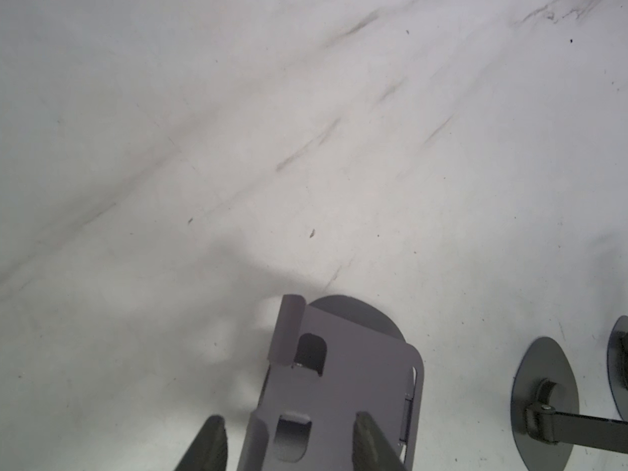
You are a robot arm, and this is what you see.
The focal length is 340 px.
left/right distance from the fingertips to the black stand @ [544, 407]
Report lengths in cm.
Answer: 16.8 centimetres right
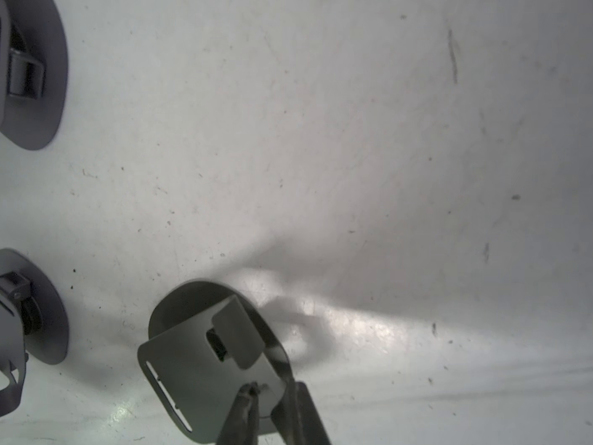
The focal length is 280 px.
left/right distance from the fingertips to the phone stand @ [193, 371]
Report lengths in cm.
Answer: 3.5 centimetres left
